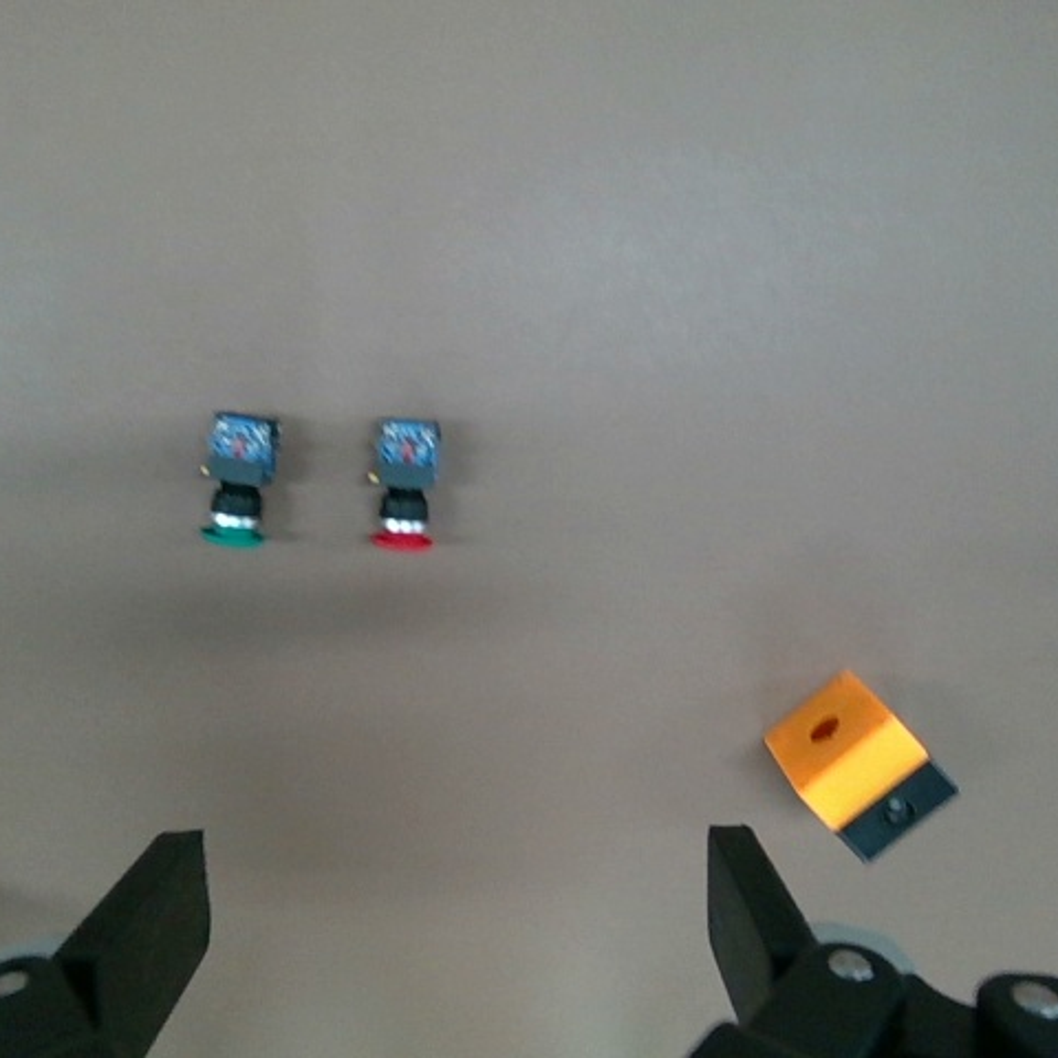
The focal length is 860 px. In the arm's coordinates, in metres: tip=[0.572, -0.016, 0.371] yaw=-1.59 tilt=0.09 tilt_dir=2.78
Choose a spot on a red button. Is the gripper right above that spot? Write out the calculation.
Red button: at (402, 481)
Spot straight below the gripper: (507, 509)
Gap right in the picture ≈ -0.060 m
Gap up in the picture ≈ 0.023 m
Picture right, in the arm's axes = (cos(yaw), sin(yaw)) = (cos(-1.59), sin(-1.59)) = (-0.019, -1.000)
Picture up, in the arm's axes = (-sin(yaw), cos(yaw)) = (1.000, -0.019)
Move = gap right × picture right + gap up × picture up = -0.060 × (-0.019, -1.000) + 0.023 × (1.000, -0.019) = (0.024, 0.060) m
Goal = tip + move = (0.572, -0.016) + (0.024, 0.060) = (0.596, 0.044) m
Length of the move = √(0.024² + 0.060²) = 0.065 m
Lined up (within 0.02 m)? 0.065 ≥ 0.02, so no
